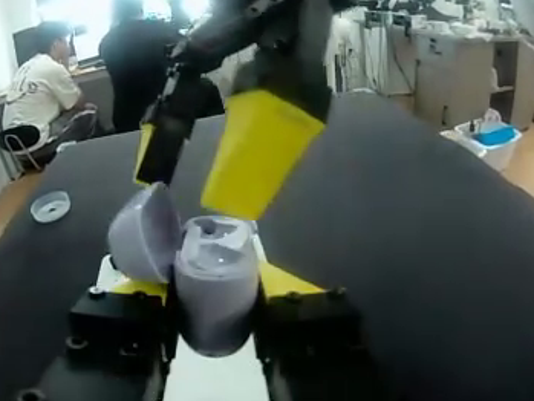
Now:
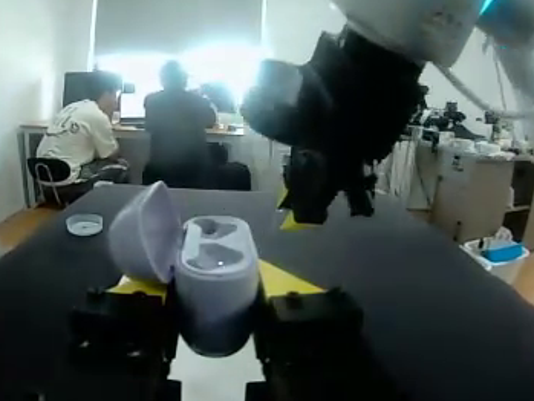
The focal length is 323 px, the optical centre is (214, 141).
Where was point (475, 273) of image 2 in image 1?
[494, 184]
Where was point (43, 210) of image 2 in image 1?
[27, 177]
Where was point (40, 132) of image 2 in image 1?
[1, 102]
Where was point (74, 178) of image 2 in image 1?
[45, 138]
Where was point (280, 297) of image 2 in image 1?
on the gripper
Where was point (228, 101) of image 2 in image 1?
[184, 16]
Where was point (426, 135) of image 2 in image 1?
[396, 20]
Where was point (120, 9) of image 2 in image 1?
out of view
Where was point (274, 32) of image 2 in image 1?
out of view
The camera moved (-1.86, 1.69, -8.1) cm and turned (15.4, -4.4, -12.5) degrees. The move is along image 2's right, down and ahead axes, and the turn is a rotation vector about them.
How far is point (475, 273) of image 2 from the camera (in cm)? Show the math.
Same point in image 1: (494, 184)
Lens distortion: too large to triangulate
Estimated depth ≈ 30.4 cm
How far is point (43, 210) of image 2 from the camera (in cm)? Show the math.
Same point in image 1: (27, 177)
Lens distortion: too large to triangulate
Estimated depth ≈ 230.4 cm
